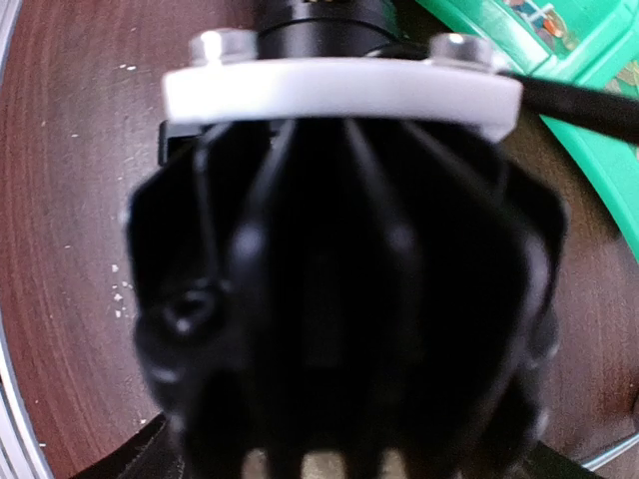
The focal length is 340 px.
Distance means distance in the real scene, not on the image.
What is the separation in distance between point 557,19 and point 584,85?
4.05 inches

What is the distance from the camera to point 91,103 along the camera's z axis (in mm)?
157

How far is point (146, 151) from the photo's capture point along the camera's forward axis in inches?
6.14

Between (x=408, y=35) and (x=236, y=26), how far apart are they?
0.099m

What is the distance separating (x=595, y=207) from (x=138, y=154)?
26.9 centimetres

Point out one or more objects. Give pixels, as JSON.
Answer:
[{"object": "white plate", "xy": [339, 88]}, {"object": "blurred black housing", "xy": [339, 329]}]

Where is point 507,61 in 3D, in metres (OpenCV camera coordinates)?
(0.085, -0.082, 0.127)

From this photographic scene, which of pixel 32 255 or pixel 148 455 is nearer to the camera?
pixel 148 455

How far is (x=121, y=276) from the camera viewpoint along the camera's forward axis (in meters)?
0.150

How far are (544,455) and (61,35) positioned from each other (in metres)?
0.324

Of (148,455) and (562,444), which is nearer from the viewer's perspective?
(148,455)

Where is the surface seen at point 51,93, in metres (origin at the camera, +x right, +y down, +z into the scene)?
(-0.178, -0.094, 0.156)

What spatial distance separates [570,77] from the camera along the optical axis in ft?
0.376

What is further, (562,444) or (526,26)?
(562,444)

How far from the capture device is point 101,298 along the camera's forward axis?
0.148m

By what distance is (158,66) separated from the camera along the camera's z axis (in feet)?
0.525

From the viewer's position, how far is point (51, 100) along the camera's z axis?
0.156 meters

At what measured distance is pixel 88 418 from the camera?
0.466ft
